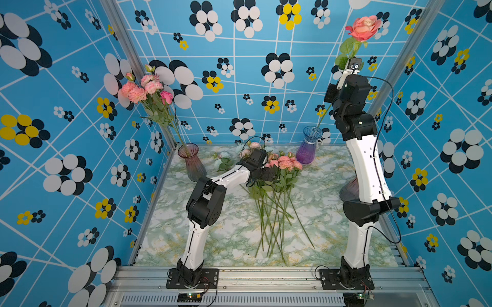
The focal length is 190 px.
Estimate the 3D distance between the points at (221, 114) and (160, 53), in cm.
40.0
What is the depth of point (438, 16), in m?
0.701
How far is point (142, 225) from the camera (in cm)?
94.3
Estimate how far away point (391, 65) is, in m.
0.882
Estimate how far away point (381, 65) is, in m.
0.877
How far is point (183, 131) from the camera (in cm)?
119.4
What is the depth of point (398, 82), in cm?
88.7
